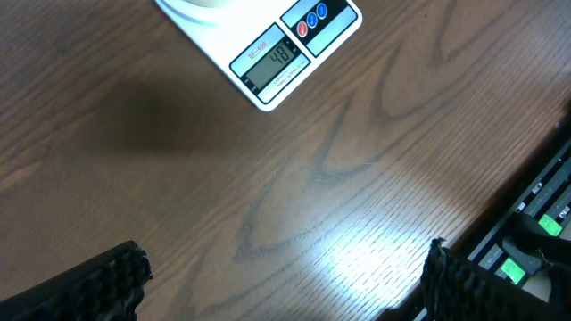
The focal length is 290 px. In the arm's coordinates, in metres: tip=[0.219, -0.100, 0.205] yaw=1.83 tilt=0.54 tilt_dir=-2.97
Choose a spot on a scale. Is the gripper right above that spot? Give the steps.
Scale: pixel (268, 39)
Spot straight below the gripper: (275, 209)
Error right in the picture ~ -0.010 m
Error up in the picture ~ 0.174 m
Picture right, in the arm's axes = (cos(yaw), sin(yaw)) = (cos(1.83), sin(1.83)) = (-0.256, 0.967)
Picture up, in the arm's axes = (-sin(yaw), cos(yaw)) = (-0.967, -0.256)
Move = error right * picture right + error up * picture up = -0.010 * (-0.256, 0.967) + 0.174 * (-0.967, -0.256) = (-0.166, -0.054) m
Target = tip + move = (0.219, -0.100) + (-0.166, -0.054) = (0.053, -0.154) m
Distance to move = sqrt((-0.166)**2 + (-0.054)**2) = 0.175 m
Lined up (within 0.02 m)? 0.175 >= 0.02, so no
